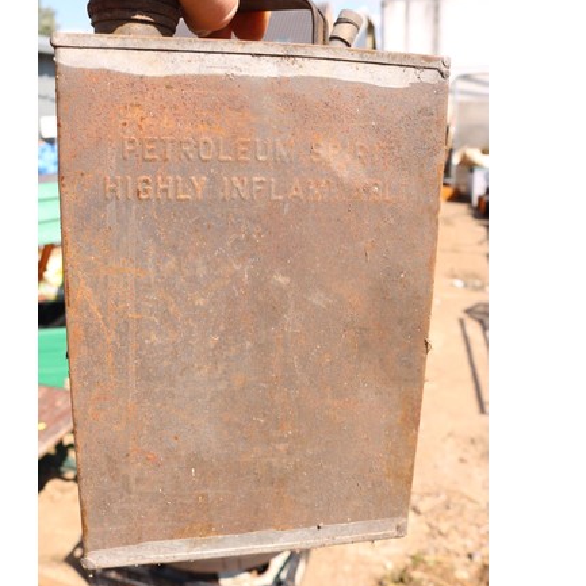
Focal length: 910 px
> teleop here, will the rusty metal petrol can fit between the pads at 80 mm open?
no
